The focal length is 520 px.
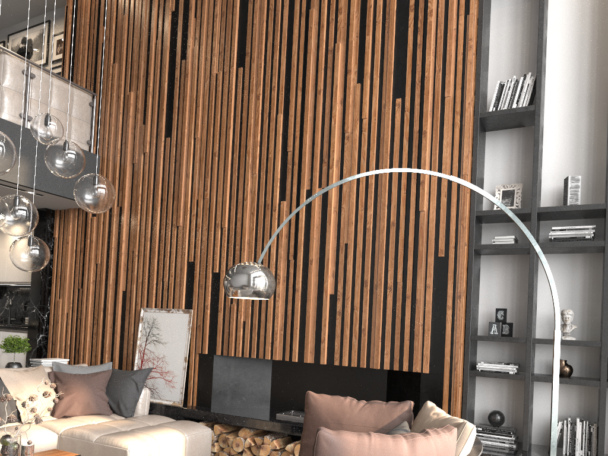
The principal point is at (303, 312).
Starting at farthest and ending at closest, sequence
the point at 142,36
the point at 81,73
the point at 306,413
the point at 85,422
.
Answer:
the point at 81,73 → the point at 142,36 → the point at 85,422 → the point at 306,413

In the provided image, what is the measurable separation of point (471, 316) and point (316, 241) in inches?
59.9

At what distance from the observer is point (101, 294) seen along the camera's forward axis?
19.9 feet

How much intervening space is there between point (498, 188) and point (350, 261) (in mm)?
1395

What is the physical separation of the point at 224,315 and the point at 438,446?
3.22 meters

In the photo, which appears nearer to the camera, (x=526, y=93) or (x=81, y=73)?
(x=526, y=93)

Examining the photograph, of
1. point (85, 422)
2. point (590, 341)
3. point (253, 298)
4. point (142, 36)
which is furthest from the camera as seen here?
point (142, 36)

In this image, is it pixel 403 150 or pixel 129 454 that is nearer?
pixel 129 454

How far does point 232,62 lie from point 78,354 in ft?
12.4

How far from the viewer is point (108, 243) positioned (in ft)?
20.0

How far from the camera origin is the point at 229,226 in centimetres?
527

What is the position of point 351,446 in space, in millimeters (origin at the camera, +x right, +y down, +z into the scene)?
(211, 592, 2294)

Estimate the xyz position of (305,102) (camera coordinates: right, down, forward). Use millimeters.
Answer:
(14, -1976, 4886)

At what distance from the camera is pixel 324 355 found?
15.3 ft

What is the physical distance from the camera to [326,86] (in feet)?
15.8

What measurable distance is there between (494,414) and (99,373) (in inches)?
147

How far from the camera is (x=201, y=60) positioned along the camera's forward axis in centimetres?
551

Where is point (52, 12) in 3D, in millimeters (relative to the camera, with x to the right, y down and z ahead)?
(-3658, -4371, 7561)

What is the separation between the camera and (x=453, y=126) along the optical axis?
4.25 m

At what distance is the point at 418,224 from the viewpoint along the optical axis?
435 cm

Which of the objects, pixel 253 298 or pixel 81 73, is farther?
pixel 81 73

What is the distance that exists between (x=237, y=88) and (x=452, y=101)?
2.24 m

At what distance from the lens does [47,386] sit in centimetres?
485
